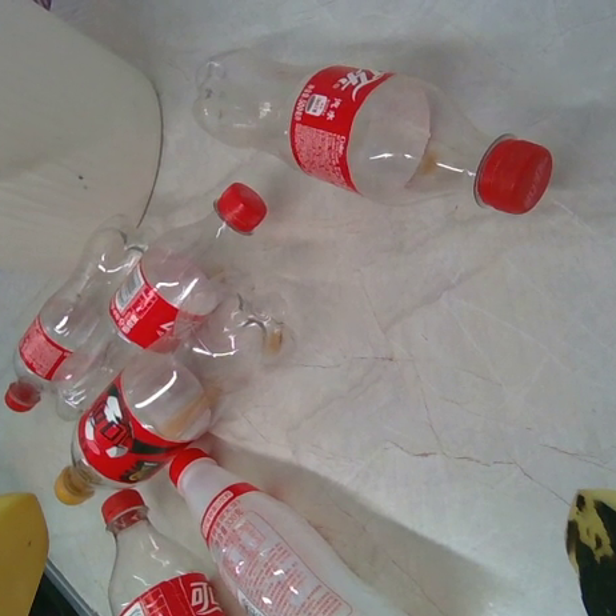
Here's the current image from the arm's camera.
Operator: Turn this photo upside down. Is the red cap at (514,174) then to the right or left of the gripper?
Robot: Left.
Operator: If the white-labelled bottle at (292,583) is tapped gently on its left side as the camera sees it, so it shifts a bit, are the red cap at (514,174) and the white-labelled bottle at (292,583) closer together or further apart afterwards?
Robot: Closer together.
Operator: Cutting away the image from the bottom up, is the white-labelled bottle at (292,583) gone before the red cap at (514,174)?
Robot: Yes.
